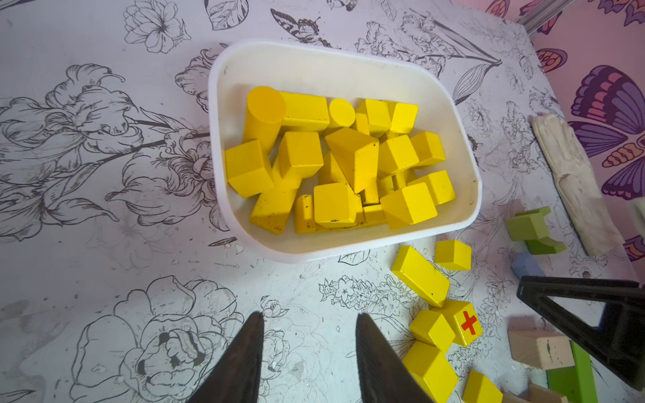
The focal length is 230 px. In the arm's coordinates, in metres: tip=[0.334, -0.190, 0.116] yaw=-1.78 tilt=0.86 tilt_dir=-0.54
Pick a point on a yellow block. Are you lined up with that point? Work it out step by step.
Yellow block: pixel (413, 269)
Spot straight below the gripper: (266, 303)
Offset right in the image: about 0.146 m
Offset up in the image: about 0.027 m
Image right, in the arm's axes = (cos(yaw), sin(yaw)) = (cos(-1.78), sin(-1.78)) = (-0.208, -0.978)
Image up, in the arm's axes = (-sin(yaw), cos(yaw)) = (0.978, -0.208)
Move = offset right * image right + offset up * image up = 0.146 * (-0.208, -0.978) + 0.027 * (0.978, -0.208) = (-0.004, -0.148) m
New position = tip + move = (0.334, -0.190) + (-0.004, -0.148) = (0.330, -0.338) m
Distance to move = sqrt((-0.004)^2 + (-0.148)^2) = 0.148 m
Lined up (within 0.02 m)? 0.148 >= 0.02, so no
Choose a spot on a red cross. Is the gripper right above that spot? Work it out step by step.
Red cross: pixel (471, 319)
Spot straight below the gripper: (266, 303)
Offset right in the image: about 0.198 m
Offset up in the image: about -0.017 m
Image right, in the arm's axes = (cos(yaw), sin(yaw)) = (cos(-1.78), sin(-1.78)) = (-0.208, -0.978)
Image up, in the arm's axes = (-sin(yaw), cos(yaw)) = (0.978, -0.208)
Move = offset right * image right + offset up * image up = 0.198 * (-0.208, -0.978) + (-0.017) * (0.978, -0.208) = (-0.058, -0.190) m
New position = tip + move = (0.334, -0.190) + (-0.058, -0.190) = (0.276, -0.380) m
Distance to move = sqrt((-0.058)^2 + (-0.190)^2) = 0.199 m
Lined up (within 0.02 m)? 0.199 >= 0.02, so no
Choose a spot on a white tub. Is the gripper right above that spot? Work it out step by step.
White tub: pixel (305, 69)
Spot straight below the gripper: (266, 303)
Offset right in the image: about 0.014 m
Offset up in the image: about 0.188 m
Image right, in the arm's axes = (cos(yaw), sin(yaw)) = (cos(-1.78), sin(-1.78)) = (-0.208, -0.978)
Image up, in the arm's axes = (-sin(yaw), cos(yaw)) = (0.978, -0.208)
Move = offset right * image right + offset up * image up = 0.014 * (-0.208, -0.978) + 0.188 * (0.978, -0.208) = (0.181, -0.053) m
New position = tip + move = (0.334, -0.190) + (0.181, -0.053) = (0.515, -0.243) m
Distance to move = sqrt(0.181^2 + (-0.053)^2) = 0.189 m
Lined up (within 0.02 m)? 0.189 >= 0.02, so no
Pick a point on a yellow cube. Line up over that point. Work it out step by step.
Yellow cube: pixel (249, 177)
Spot straight below the gripper: (266, 303)
Offset right in the image: about -0.026 m
Offset up in the image: about 0.087 m
Image right, in the arm's axes = (cos(yaw), sin(yaw)) = (cos(-1.78), sin(-1.78)) = (-0.208, -0.978)
Image up, in the arm's axes = (-sin(yaw), cos(yaw)) = (0.978, -0.208)
Move = offset right * image right + offset up * image up = -0.026 * (-0.208, -0.978) + 0.087 * (0.978, -0.208) = (0.090, 0.007) m
New position = tip + move = (0.334, -0.190) + (0.090, 0.007) = (0.424, -0.183) m
Distance to move = sqrt(0.090^2 + 0.007^2) = 0.090 m
Lined up before moving (within 0.02 m)? 0.090 >= 0.02, so no
